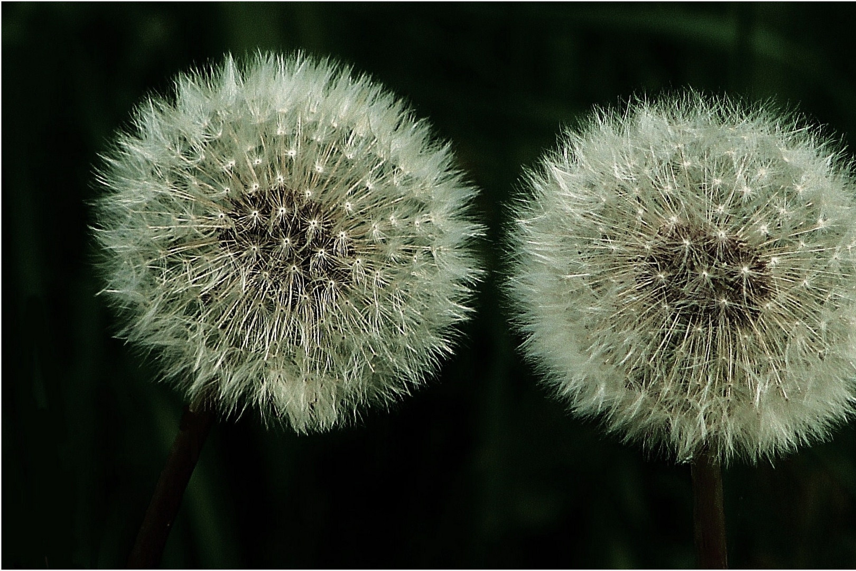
Give your best guess for how wide the brown seed head center located at <287, 244> is. Measure in centimeters. Answer: Maybe 1.6cm.
I'd like the distance from the camera to the brown seed head center located at <287, 244>. Measure in centimeters. Answer: It's 12.2cm away.
